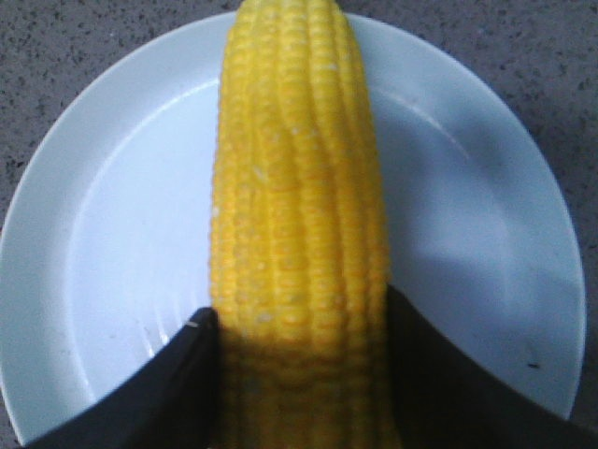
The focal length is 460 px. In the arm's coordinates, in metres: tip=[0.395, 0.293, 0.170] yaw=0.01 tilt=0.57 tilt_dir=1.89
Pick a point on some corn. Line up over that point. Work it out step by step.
Corn: pixel (300, 259)
Going straight down, the gripper lands at: (307, 340)
Error right in the image ≈ 0.002 m
Error up in the image ≈ 0.019 m
Image right, in the arm's axes = (cos(yaw), sin(yaw)) = (cos(0.01), sin(0.01)) = (1.000, 0.010)
Image up, in the arm's axes = (-sin(yaw), cos(yaw)) = (-0.010, 1.000)
Move = error right * image right + error up * image up = 0.002 * (1.000, 0.010) + 0.019 * (-0.010, 1.000) = (0.002, 0.019) m
Target = tip + move = (0.395, 0.293) + (0.002, 0.019) = (0.397, 0.312) m
Length of the move = sqrt(0.002^2 + 0.019^2) = 0.019 m
Lined up to begin with (within 0.02 m)? 0.019 < 0.02, so yes
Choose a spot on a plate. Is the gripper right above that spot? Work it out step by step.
Plate: pixel (105, 259)
Going straight down, the gripper lands at: (307, 340)
Error right in the image ≈ -0.082 m
Error up in the image ≈ 0.026 m
Image right, in the arm's axes = (cos(yaw), sin(yaw)) = (cos(0.01), sin(0.01)) = (1.000, 0.010)
Image up, in the arm's axes = (-sin(yaw), cos(yaw)) = (-0.010, 1.000)
Move = error right * image right + error up * image up = -0.082 * (1.000, 0.010) + 0.026 * (-0.010, 1.000) = (-0.082, 0.025) m
Target = tip + move = (0.395, 0.293) + (-0.082, 0.025) = (0.313, 0.318) m
Length of the move = sqrt((-0.082)^2 + 0.025^2) = 0.086 m
Lined up (within 0.02 m)? 0.086 >= 0.02, so no
